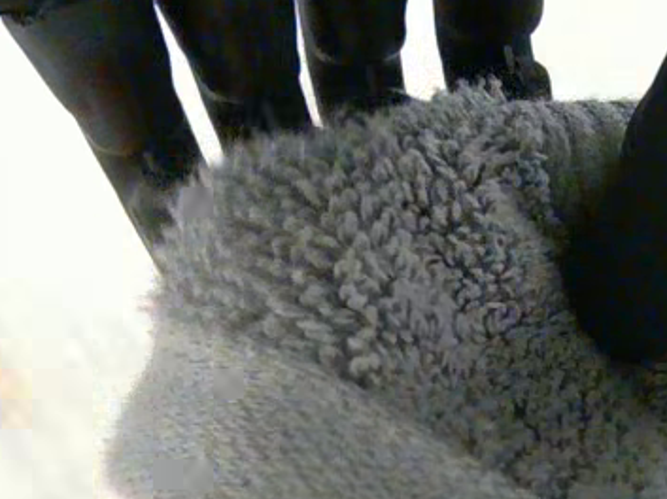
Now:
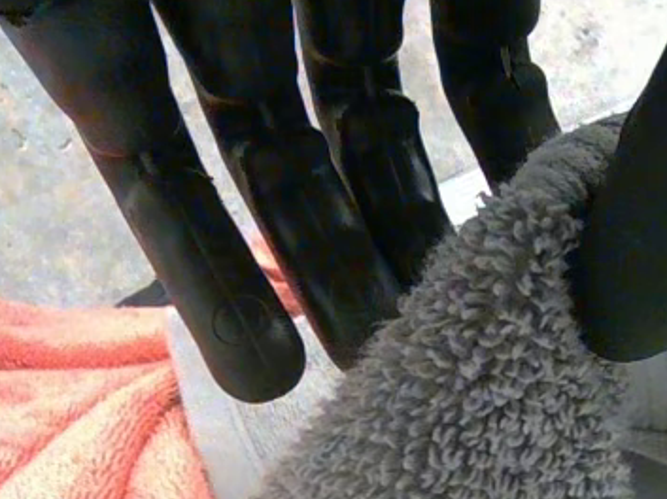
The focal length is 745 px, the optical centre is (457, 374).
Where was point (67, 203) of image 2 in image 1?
out of view
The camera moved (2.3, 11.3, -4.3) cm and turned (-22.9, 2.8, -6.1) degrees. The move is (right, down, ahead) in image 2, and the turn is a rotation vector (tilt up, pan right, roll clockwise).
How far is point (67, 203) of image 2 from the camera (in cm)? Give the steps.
Match in image 1: out of view, so can't triangulate
Depth by eye ~ 58.9 cm
